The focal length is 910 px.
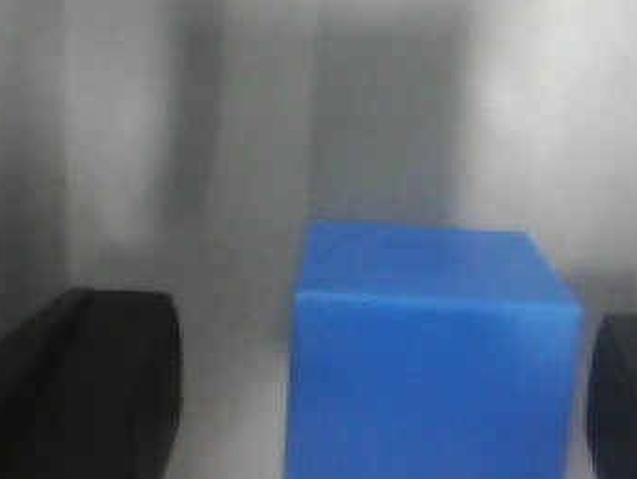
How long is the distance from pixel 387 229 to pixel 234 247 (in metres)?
0.023

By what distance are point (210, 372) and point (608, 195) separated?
0.067 m

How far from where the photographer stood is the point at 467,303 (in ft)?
0.343

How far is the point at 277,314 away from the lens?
0.142 metres

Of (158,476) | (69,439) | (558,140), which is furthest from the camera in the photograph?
(558,140)

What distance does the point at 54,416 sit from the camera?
0.312 feet

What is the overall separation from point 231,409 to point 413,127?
52mm

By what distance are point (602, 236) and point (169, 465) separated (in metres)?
0.076

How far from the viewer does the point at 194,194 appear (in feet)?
0.454

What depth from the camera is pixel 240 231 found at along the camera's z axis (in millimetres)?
139

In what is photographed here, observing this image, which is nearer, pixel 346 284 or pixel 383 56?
pixel 346 284

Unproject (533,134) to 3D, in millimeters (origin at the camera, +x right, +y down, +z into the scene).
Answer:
(32, -16, 135)

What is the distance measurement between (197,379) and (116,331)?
0.037 m

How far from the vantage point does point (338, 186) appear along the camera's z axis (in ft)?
0.450

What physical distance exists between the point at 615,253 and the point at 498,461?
47 mm

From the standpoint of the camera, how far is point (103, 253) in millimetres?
141

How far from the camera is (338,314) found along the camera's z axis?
0.105 meters

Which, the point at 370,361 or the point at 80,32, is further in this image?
the point at 80,32

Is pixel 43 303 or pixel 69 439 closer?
pixel 69 439

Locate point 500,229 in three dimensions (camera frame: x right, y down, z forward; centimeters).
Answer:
(2.8, -0.2, 13.9)

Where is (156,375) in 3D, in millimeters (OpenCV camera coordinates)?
(-19, 16, 110)

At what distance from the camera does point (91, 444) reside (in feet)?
0.301

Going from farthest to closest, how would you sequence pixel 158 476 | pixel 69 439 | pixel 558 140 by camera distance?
1. pixel 558 140
2. pixel 158 476
3. pixel 69 439
